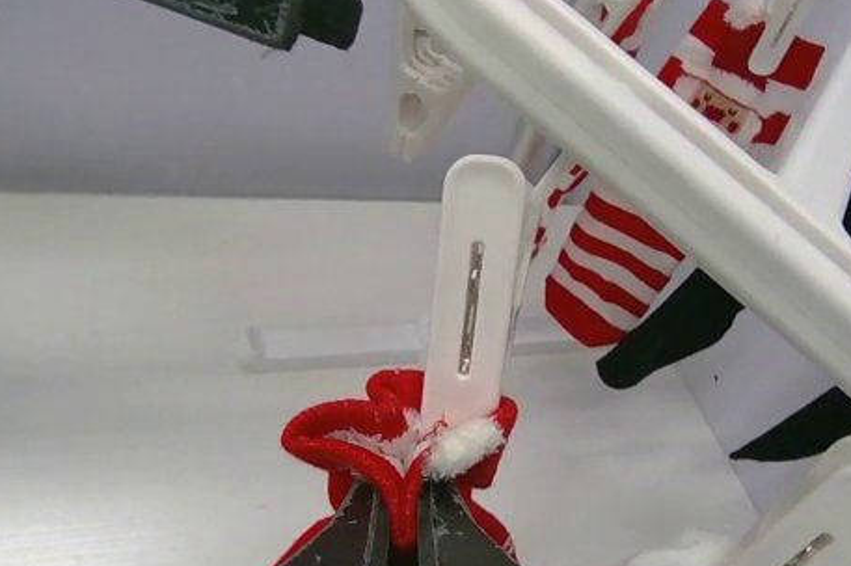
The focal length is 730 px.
depth to the white clip at (486, 190) (inches): 5
